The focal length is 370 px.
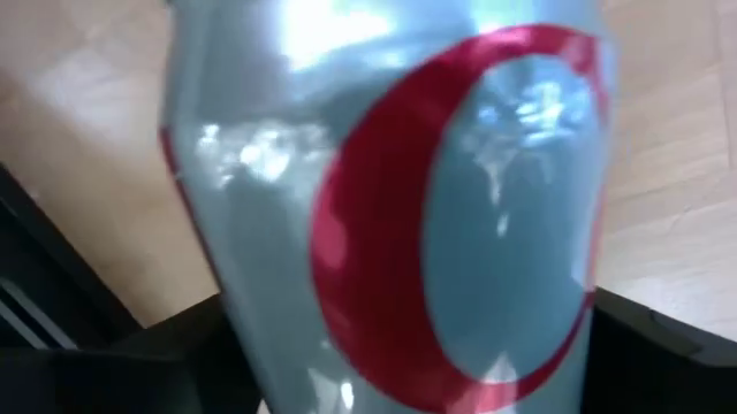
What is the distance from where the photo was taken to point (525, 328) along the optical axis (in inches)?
2.60

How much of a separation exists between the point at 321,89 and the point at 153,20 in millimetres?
73

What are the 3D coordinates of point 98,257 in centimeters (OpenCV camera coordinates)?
(-11.3, 1.9, 15.2)

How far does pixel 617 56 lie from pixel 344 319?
0.282ft

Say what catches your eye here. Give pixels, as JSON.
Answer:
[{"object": "red ring", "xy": [380, 197]}]

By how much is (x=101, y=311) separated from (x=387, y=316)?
155 mm

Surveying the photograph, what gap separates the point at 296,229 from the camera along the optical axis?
0.060 metres

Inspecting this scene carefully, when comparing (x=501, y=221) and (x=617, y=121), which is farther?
(x=617, y=121)

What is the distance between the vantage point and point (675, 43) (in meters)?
0.083

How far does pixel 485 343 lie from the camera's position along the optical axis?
64 millimetres

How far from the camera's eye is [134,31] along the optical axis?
10.3 centimetres

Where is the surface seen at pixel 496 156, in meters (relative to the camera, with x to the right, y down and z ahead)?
(0.020, -0.009, 0.061)

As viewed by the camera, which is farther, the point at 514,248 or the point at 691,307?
the point at 691,307

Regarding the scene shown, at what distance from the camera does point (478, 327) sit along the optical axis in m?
0.063

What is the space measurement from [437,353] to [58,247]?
0.523 feet

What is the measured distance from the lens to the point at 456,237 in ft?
0.198

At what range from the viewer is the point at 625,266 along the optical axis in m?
0.114

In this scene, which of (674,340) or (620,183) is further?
(620,183)
